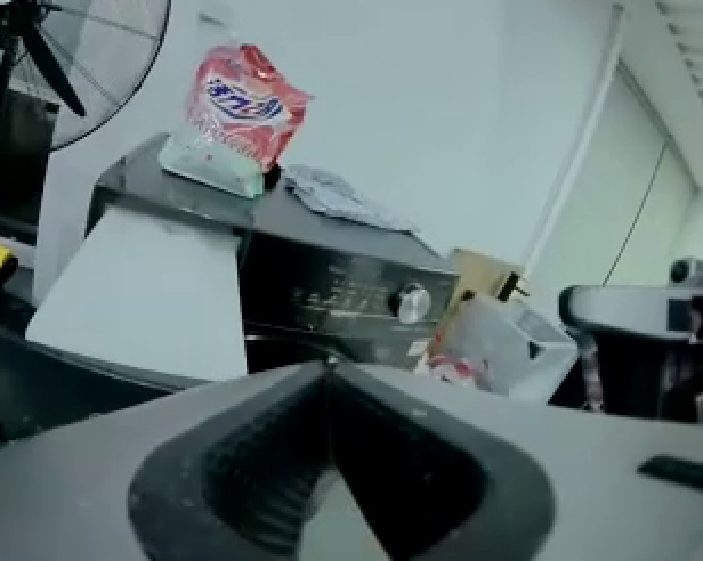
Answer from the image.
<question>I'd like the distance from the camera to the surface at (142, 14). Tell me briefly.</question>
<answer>59.7 cm, roughly.</answer>
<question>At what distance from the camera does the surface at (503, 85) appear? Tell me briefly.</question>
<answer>Its depth is about 132.2 cm.</answer>
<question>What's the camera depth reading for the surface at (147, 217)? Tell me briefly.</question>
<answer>Close to 40.1 cm.</answer>
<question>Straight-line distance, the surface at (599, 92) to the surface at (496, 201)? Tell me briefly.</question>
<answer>Estimated: 96.8 cm.</answer>
